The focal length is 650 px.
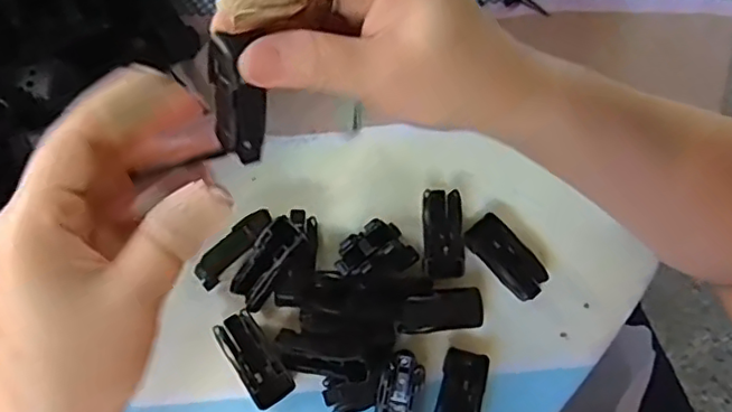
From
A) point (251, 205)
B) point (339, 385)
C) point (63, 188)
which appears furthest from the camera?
point (251, 205)

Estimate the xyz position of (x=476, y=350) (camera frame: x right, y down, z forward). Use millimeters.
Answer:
(55, 73, 323)

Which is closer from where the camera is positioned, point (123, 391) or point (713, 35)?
point (123, 391)

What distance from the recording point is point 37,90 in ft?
0.969

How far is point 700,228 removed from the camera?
31.0 centimetres

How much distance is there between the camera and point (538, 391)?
32.2cm

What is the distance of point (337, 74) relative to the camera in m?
0.225

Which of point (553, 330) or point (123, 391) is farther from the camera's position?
point (553, 330)

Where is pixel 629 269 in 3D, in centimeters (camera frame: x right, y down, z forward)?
(14.0, 3.4, 34.4)

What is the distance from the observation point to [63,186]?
0.693ft

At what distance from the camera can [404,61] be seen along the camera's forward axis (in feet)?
0.730

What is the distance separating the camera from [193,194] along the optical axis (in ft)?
0.720

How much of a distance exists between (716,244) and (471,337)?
4.99 inches

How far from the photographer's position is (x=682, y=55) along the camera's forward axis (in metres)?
0.409

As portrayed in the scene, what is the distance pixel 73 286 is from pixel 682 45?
1.244 ft

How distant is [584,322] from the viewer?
1.105 ft

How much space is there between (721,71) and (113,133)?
0.367 m

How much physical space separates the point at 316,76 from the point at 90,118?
3.07 inches

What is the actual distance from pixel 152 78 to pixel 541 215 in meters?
0.215

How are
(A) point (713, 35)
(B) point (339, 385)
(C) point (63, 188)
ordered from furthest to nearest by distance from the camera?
(A) point (713, 35) > (B) point (339, 385) > (C) point (63, 188)

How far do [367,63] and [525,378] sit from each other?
0.610 ft

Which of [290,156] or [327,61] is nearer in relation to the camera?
[327,61]

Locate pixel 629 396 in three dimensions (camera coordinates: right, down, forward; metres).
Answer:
(0.204, 0.148, 0.501)
